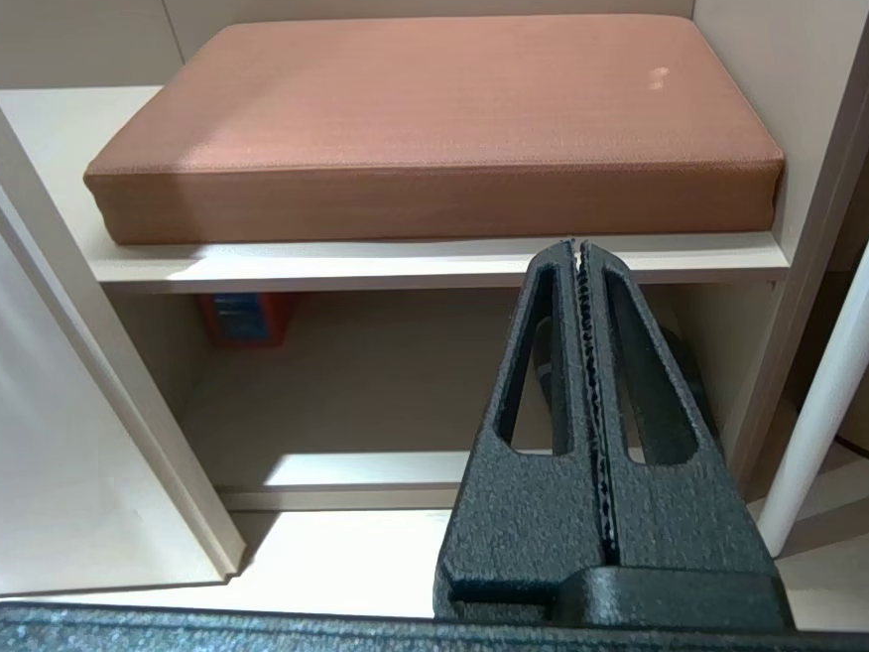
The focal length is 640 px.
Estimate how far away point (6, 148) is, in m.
0.470
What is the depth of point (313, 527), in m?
0.883
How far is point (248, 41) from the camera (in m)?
0.863
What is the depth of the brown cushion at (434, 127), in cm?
66.8
